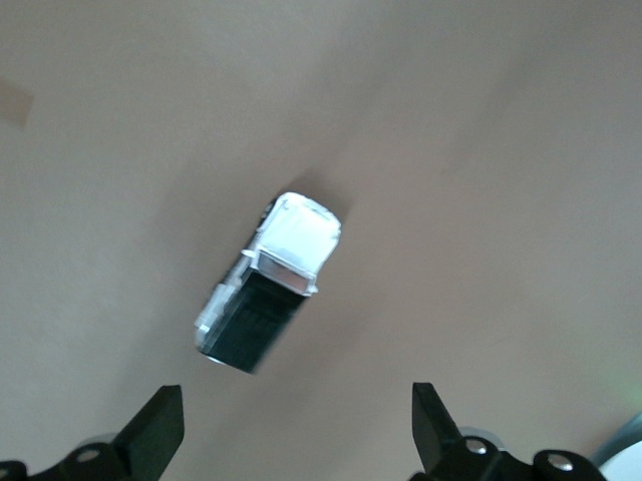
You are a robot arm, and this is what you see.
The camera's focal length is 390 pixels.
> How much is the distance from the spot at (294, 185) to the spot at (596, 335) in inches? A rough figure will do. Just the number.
13
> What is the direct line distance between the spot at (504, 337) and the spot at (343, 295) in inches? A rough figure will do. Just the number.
6
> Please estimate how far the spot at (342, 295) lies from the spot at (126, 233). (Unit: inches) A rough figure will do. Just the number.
7
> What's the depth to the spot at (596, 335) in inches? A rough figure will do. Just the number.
15
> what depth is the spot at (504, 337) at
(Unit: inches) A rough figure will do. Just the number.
14
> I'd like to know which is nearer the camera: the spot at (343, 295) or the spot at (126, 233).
spot at (126, 233)
